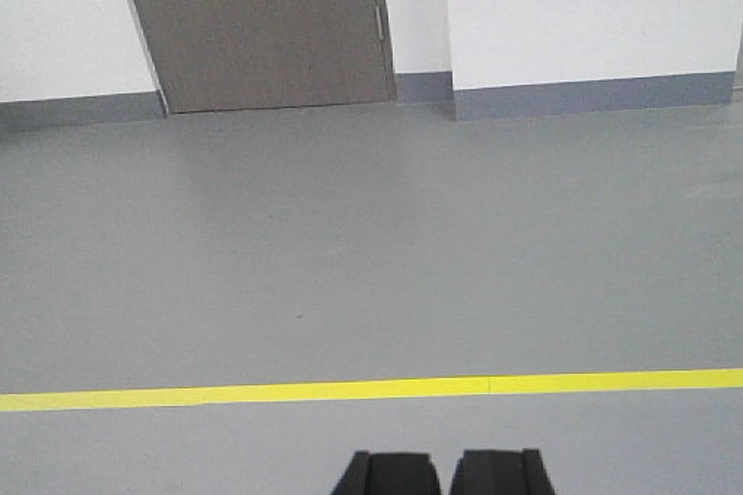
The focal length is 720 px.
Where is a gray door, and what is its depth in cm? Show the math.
Position in the image: (267, 48)
Edge pixels: (151, 56), (391, 56)
Span in the image = 391 - 151 = 240 px
Physical span ≈ 92.2 cm
Depth = focal length · physical span / span in the image = 720 · 92.2 / 240 = 276.6 cm
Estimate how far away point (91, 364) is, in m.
1.63
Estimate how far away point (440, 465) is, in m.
1.27
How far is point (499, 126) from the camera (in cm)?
253.3
